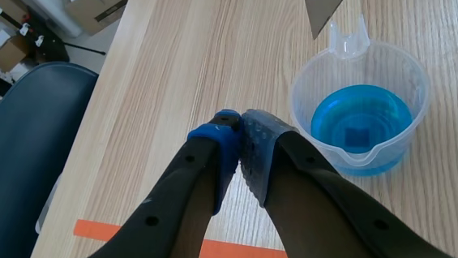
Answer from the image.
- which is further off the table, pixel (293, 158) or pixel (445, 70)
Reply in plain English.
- Pixel (293, 158) is higher.
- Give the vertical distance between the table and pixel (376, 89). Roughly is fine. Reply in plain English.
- It's 4cm up.
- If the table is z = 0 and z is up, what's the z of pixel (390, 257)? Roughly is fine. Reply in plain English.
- It's 22cm up.
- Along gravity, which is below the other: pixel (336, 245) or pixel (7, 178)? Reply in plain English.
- Pixel (7, 178) is lower.
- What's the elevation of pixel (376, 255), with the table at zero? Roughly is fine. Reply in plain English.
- Its height is 22cm.
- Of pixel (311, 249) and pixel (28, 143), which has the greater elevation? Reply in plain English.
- Pixel (311, 249) is higher.
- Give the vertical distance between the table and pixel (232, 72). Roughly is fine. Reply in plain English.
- Its height is 0cm.
